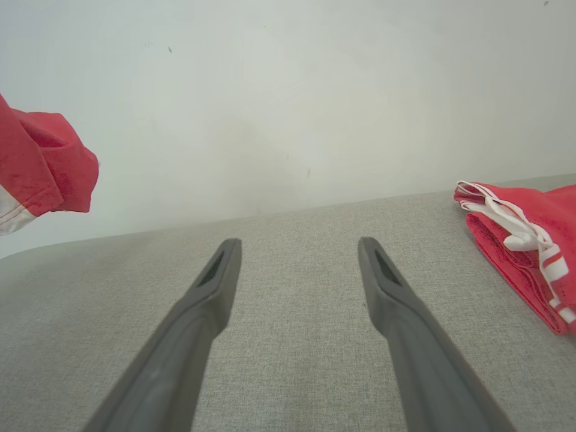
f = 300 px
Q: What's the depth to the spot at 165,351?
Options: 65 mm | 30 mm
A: 65 mm
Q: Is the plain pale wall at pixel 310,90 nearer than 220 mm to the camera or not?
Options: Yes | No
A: No
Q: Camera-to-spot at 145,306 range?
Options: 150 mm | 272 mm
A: 272 mm
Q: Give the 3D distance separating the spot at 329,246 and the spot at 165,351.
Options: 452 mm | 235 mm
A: 235 mm
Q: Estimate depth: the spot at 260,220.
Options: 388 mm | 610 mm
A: 388 mm
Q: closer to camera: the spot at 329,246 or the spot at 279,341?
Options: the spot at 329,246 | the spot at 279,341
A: the spot at 279,341
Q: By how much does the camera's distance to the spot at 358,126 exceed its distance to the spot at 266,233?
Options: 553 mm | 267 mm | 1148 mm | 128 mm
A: 128 mm
